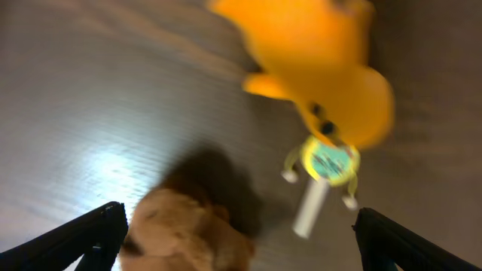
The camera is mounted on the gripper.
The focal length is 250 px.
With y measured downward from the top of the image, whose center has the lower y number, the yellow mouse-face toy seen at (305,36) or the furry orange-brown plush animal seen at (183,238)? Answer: the yellow mouse-face toy
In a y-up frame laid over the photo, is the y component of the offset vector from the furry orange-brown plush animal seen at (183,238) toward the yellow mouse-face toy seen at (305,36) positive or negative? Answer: positive
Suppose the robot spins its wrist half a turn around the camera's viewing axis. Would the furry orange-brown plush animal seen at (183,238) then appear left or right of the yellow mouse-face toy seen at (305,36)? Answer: right
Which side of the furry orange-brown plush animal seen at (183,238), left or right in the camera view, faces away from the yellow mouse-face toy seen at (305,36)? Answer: left
